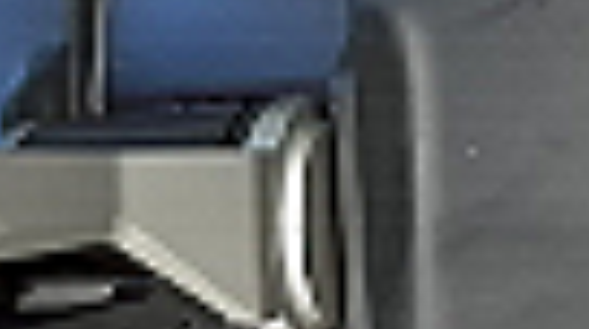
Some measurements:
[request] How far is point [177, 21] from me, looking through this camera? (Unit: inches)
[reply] Approximately 22.0 inches.
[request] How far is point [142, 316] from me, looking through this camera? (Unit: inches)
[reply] Approximately 11.7 inches.
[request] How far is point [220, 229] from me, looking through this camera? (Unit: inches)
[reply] Approximately 13.2 inches.
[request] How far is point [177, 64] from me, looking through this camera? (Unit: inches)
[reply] Approximately 22.0 inches.
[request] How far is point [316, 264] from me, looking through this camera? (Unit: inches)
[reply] Approximately 15.6 inches.
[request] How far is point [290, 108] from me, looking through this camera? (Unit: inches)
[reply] Approximately 18.1 inches.
